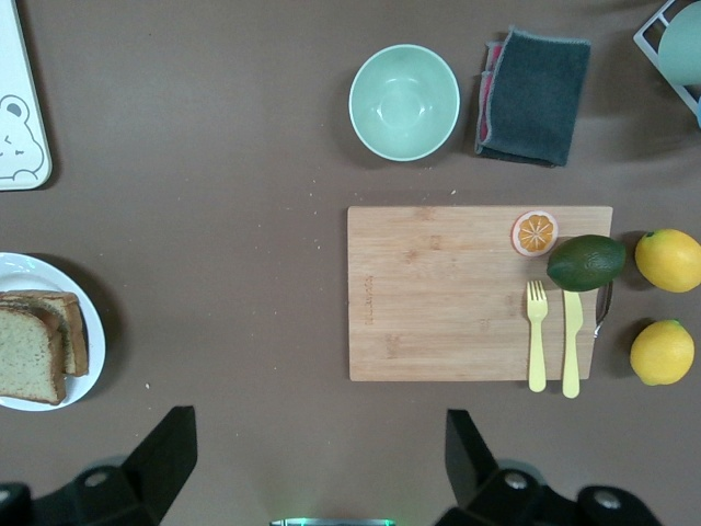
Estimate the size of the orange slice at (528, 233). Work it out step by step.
True size: about 5.7 cm
Edge pixels: (512, 233), (558, 233)
Size in the image = 558 - 512 = 46 px
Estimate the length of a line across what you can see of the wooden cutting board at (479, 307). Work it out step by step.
True size: about 23.6 cm
Edge pixels: (479, 206), (479, 379)
Size in the image = 379 - 206 = 173 px
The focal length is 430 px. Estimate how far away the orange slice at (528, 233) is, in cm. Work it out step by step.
Distance = focal length * true size / size in the image = 430 * 5.7 / 46 = 53.3 cm
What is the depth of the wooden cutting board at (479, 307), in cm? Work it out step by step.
Distance = focal length * true size / size in the image = 430 * 23.6 / 173 = 58.7 cm
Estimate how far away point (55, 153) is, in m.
0.53
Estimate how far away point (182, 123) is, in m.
0.52
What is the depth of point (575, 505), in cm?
10.1
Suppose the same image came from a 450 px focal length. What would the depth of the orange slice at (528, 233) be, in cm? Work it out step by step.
Distance = focal length * true size / size in the image = 450 * 5.7 / 46 = 55.8 cm
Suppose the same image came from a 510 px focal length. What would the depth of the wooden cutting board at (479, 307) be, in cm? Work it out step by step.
Distance = focal length * true size / size in the image = 510 * 23.6 / 173 = 69.6 cm
